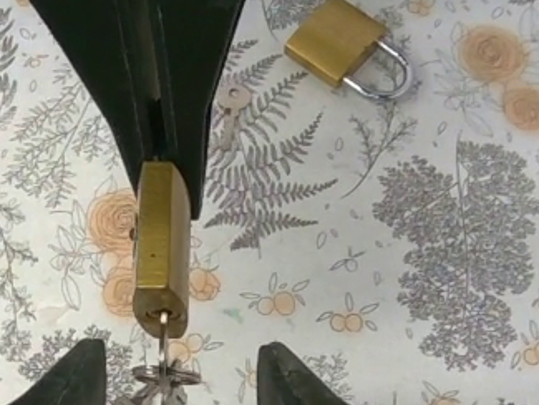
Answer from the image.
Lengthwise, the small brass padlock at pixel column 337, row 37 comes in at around 7 centimeters.
